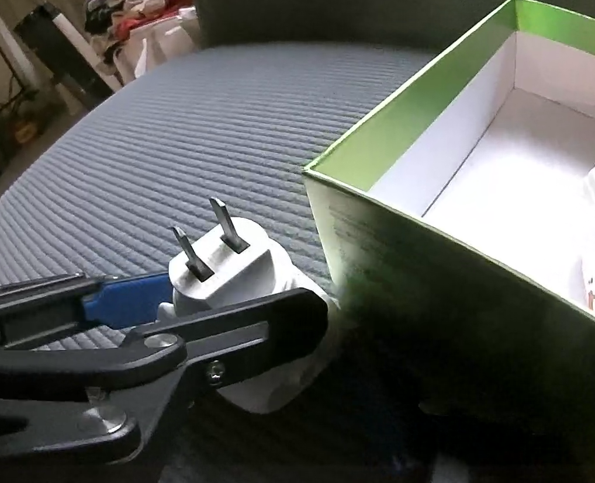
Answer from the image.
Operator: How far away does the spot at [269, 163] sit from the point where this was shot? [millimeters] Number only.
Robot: 205
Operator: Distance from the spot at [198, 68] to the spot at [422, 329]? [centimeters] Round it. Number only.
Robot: 36
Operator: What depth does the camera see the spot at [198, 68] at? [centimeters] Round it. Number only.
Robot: 35
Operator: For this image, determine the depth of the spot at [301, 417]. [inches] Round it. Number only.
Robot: 4
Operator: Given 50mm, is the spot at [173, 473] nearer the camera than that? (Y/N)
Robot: N
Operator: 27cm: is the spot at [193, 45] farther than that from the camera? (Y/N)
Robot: Y
